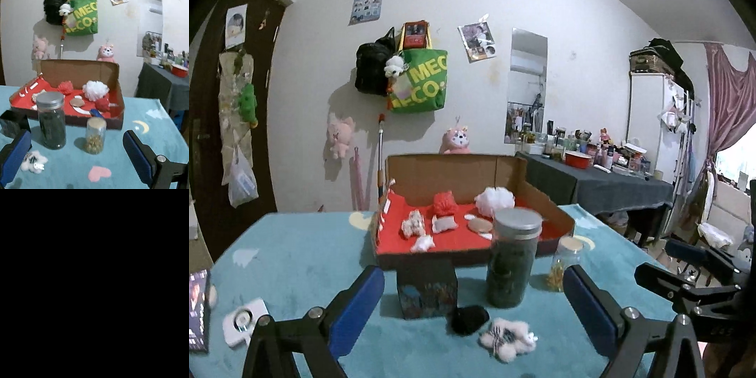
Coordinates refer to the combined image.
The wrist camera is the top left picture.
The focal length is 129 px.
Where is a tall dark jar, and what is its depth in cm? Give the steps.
Location: (51, 119)
Opposite edges: (39, 121), (65, 119)
Size in pixels = sqrt((65 - 39)^2 + (121 - 119)^2) = 26 px
Physical size ≈ 5.4 cm
Distance from the camera = focal length * physical size / size in pixels = 129 * 5.4 / 26 = 26.8 cm
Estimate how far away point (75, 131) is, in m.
0.346
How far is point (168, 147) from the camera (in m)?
0.260
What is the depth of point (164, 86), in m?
0.752
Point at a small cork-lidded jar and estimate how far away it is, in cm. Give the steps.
Location: (95, 135)
Opposite edges: (85, 134), (105, 136)
Size in pixels = sqrt((105 - 85)^2 + (136 - 134)^2) = 20 px
Physical size ≈ 4.2 cm
Distance from the camera = focal length * physical size / size in pixels = 129 * 4.2 / 20 = 27.1 cm
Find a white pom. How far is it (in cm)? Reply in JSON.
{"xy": [95, 89], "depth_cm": 47.8}
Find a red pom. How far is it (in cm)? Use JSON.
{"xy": [64, 87], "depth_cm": 51.4}
